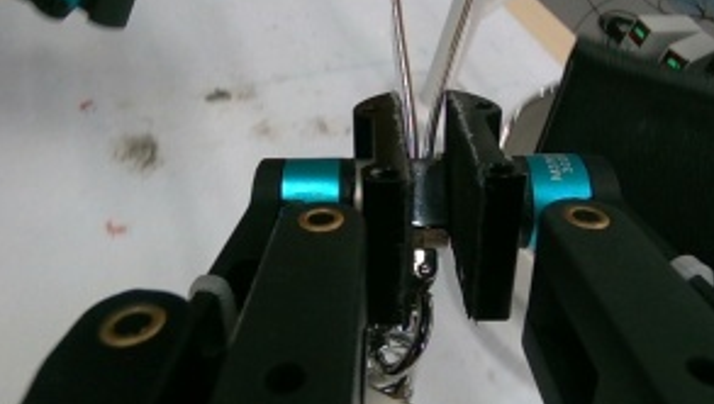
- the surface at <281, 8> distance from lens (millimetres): 425
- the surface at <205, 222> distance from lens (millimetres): 293
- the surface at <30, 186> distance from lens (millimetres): 291
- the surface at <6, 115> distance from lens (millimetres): 318
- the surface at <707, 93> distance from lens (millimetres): 199
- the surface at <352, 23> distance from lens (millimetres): 428
